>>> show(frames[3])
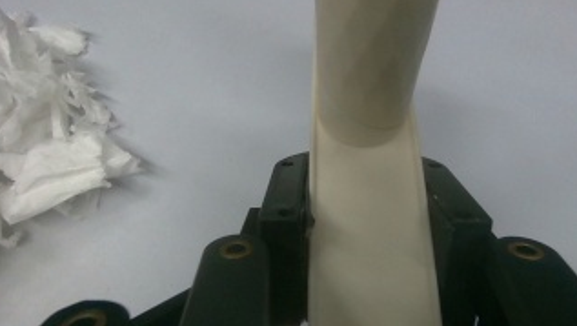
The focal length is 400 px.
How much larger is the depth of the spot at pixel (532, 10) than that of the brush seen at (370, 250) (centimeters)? Approximately 16.6 cm.
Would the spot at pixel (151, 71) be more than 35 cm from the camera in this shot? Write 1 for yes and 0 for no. 0
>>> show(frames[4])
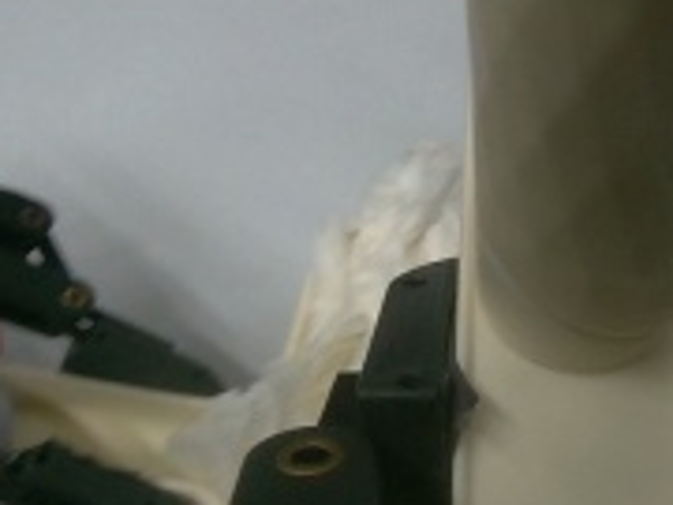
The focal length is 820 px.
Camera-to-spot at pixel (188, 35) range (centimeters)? It's about 38.7 cm away.
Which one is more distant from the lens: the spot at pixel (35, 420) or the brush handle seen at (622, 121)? The spot at pixel (35, 420), by depth.
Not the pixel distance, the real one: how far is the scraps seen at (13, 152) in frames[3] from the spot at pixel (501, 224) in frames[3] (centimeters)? It's about 22.6 cm.
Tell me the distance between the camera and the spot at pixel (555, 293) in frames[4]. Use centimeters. It's about 7.3 cm away.
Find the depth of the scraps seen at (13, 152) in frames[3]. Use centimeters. The camera is 19.0 cm from the scraps seen at (13, 152) in frames[3].
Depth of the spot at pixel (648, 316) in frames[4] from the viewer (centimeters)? Roughly 7.4 cm from the viewpoint.
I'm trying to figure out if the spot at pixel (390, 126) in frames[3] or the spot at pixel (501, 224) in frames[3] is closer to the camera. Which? Closer: the spot at pixel (390, 126) in frames[3]
